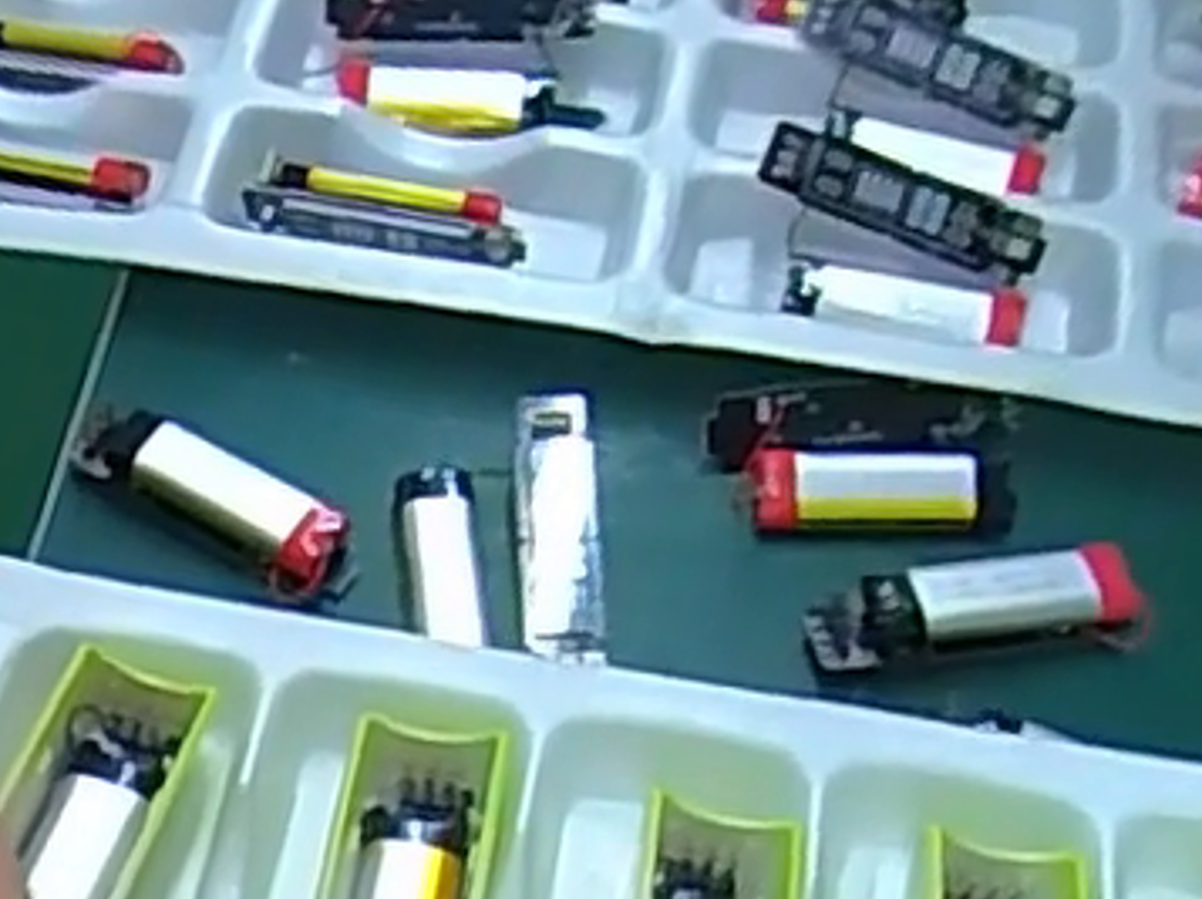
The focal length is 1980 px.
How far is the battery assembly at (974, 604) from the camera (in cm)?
41.3
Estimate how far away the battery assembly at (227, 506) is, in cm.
43.1
